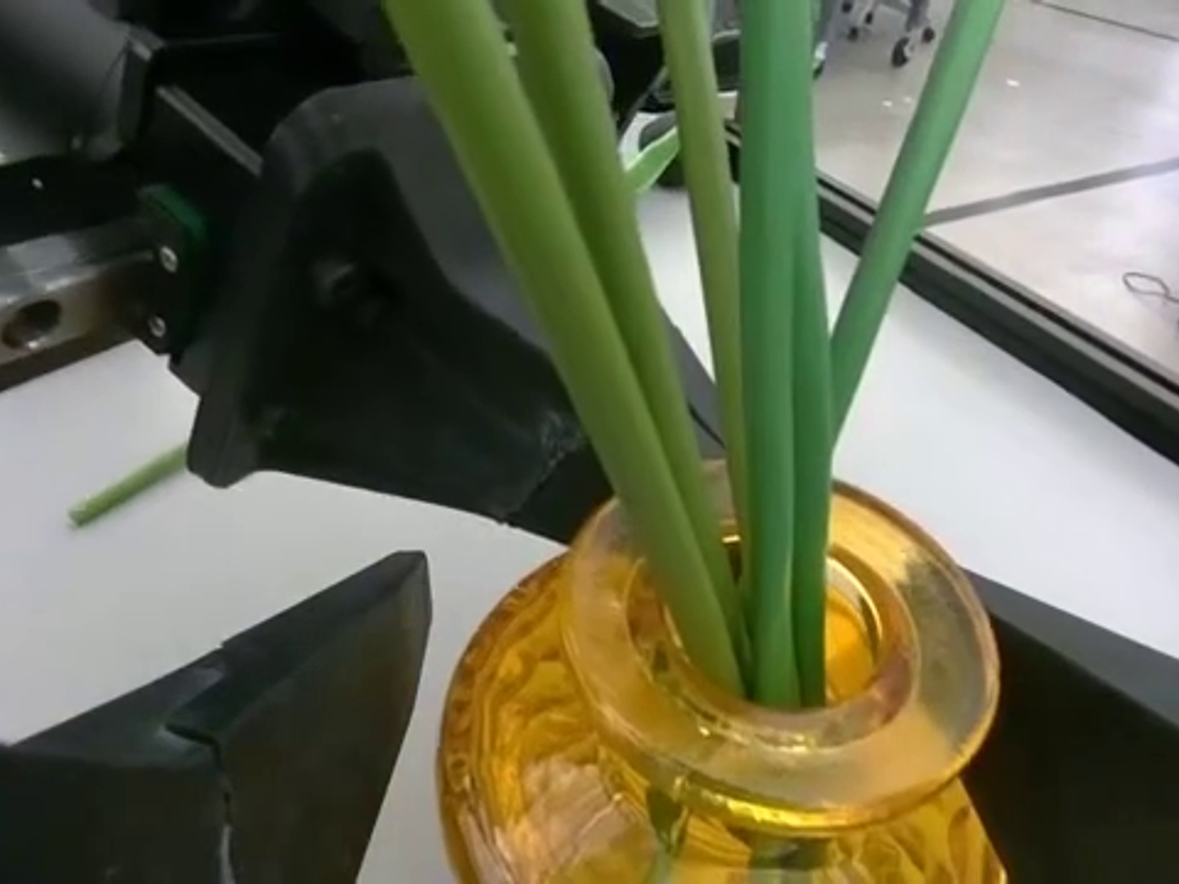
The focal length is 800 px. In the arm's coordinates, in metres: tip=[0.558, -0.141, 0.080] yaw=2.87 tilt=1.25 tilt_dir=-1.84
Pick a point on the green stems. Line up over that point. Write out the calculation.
Green stems: pixel (757, 369)
Going straight down, the gripper lands at: (656, 849)
Error right in the picture ≈ 0.004 m
Error up in the picture ≈ -0.013 m (as if seen from straight overhead; perspective puts the point's pixel above the landing spot)
Picture right, in the arm's axes = (cos(yaw), sin(yaw)) = (cos(2.87), sin(2.87)) = (-0.963, 0.268)
Picture up, in the arm's axes = (-sin(yaw), cos(yaw)) = (-0.268, -0.963)
Move = error right × picture right + error up × picture up = 0.004 × (-0.963, 0.268) + (-0.013) × (-0.268, -0.963) = (0.000, 0.014) m
New position = tip + move = (0.558, -0.141) + (0.000, 0.014) = (0.558, -0.127) m
Length of the move = √(0.000² + 0.014²) = 0.014 m
Lined up already (within 0.02 m)? 0.014 < 0.02, so yes
